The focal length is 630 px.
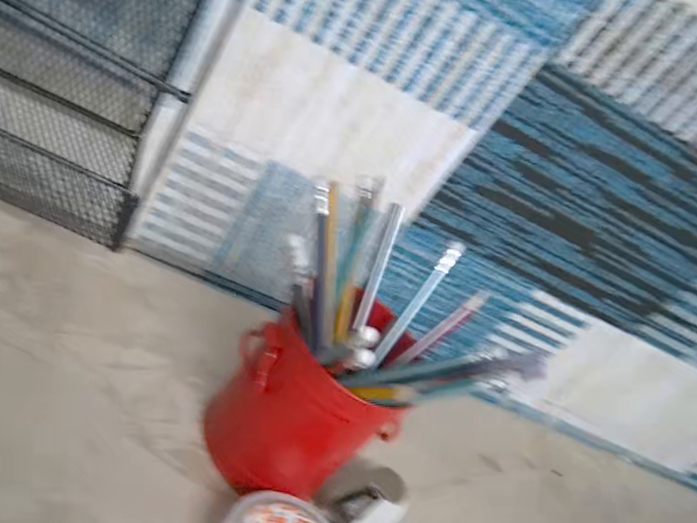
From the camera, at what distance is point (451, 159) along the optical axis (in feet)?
1.744

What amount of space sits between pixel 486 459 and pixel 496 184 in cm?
22.2

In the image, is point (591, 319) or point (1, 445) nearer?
point (1, 445)

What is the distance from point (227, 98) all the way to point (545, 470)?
430mm

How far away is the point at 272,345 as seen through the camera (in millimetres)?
359

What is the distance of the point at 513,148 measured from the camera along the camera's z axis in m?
0.536

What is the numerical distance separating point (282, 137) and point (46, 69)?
0.582 feet

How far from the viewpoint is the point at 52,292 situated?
1.344ft

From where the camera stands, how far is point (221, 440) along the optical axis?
395 millimetres

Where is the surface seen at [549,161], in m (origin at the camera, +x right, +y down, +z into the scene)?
(0.141, -0.067, 0.547)

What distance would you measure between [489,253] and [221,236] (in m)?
0.228

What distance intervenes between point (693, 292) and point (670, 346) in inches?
2.39

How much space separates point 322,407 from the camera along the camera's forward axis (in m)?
0.353

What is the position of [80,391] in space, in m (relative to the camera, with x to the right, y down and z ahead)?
(-0.171, 0.076, 0.370)

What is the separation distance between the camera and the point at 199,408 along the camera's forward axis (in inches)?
16.63

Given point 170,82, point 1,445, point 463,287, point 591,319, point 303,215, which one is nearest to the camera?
point 1,445

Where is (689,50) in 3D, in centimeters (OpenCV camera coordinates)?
(21.3, -12.7, 51.4)

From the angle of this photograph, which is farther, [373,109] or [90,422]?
[373,109]

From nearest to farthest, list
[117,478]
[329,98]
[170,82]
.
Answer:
1. [117,478]
2. [170,82]
3. [329,98]

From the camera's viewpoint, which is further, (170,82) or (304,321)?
(170,82)

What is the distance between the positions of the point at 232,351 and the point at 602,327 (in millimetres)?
359

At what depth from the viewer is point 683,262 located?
2.060 ft

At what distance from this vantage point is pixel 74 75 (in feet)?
1.379
